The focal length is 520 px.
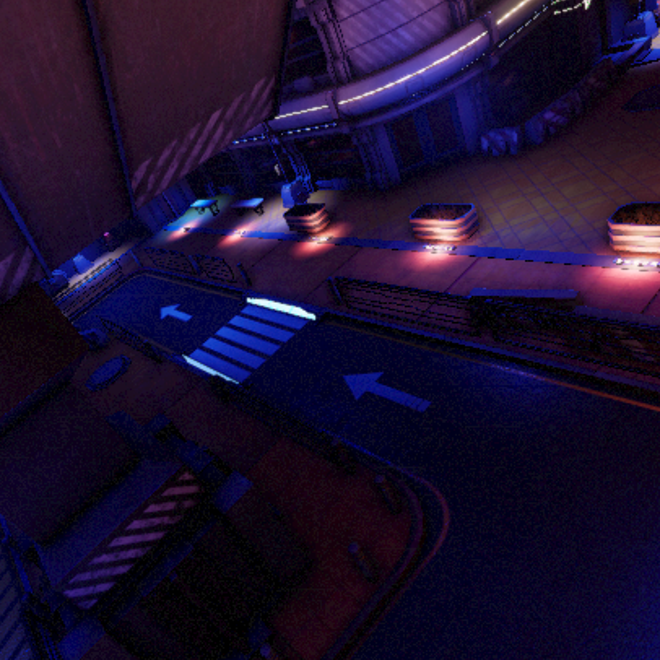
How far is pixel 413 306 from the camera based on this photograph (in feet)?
53.0

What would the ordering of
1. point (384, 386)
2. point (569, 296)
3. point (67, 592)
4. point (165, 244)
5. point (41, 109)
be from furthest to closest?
point (165, 244), point (384, 386), point (569, 296), point (67, 592), point (41, 109)

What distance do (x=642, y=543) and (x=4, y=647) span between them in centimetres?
1393

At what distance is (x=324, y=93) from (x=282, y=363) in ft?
38.8

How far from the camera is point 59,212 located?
5905mm

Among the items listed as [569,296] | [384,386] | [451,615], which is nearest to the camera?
[451,615]

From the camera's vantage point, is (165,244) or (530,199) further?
(165,244)

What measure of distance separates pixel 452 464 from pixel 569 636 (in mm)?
3832

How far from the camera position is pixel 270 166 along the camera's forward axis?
2942 centimetres

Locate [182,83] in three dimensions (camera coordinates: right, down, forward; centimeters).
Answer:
(-178, -289, 621)

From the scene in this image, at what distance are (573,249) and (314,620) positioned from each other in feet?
38.9

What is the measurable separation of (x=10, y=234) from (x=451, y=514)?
9006mm

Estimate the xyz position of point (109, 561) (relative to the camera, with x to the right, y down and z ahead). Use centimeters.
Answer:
(-358, 375, 776)

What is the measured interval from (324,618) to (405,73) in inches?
716

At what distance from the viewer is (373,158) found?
76.4 ft

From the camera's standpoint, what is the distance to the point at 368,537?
10339mm

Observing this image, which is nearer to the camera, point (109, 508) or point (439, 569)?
point (109, 508)

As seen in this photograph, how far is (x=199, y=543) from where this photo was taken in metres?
8.43

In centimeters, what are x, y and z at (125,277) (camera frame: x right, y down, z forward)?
(-1198, -303, 2923)

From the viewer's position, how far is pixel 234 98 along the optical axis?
23.8 feet

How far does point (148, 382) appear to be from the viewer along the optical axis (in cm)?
1854

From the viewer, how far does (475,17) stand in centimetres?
2048

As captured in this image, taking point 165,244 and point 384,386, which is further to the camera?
point 165,244
